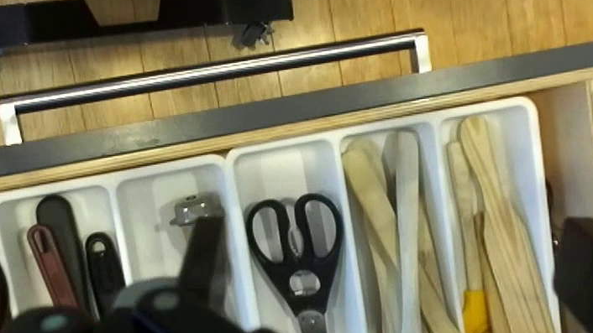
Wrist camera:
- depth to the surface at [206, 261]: 13.3 centimeters
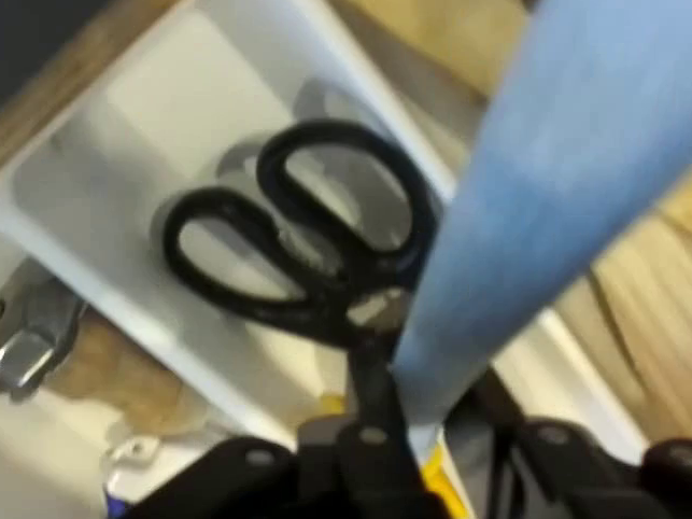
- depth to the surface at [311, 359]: 31.1 centimeters
